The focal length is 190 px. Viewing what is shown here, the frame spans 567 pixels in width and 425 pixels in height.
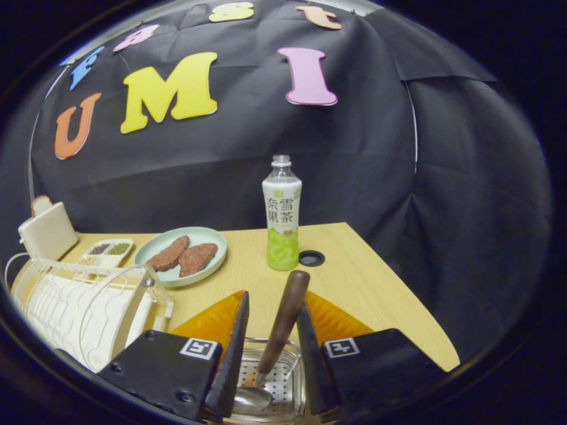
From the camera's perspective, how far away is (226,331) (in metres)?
0.081

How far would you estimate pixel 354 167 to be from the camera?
555 millimetres

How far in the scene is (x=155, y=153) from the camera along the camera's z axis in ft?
1.462

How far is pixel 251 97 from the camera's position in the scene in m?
0.438

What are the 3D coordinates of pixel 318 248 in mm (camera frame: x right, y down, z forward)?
(75, 89, 399)

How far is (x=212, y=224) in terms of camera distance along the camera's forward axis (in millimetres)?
556

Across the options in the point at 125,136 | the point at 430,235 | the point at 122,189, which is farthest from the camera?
the point at 430,235

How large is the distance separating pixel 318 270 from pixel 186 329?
279 millimetres

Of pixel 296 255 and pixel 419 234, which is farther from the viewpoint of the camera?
pixel 419 234

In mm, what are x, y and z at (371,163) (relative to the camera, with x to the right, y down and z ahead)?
(287, -185, 554)

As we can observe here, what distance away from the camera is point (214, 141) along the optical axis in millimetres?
471

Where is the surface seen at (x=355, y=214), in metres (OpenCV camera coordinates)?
(0.245, 0.007, 0.612)

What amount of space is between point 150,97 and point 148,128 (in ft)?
0.427

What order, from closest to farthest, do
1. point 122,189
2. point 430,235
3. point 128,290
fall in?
point 128,290 → point 122,189 → point 430,235

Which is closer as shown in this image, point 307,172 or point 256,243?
point 256,243

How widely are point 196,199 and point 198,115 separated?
28.6cm

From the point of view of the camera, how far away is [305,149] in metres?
0.519

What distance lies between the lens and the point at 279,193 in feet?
0.844

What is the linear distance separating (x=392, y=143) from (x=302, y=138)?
1.068 ft

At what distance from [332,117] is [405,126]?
303 mm

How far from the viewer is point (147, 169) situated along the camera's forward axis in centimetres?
45.5

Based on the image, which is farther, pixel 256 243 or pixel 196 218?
pixel 196 218

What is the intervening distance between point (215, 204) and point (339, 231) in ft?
1.181
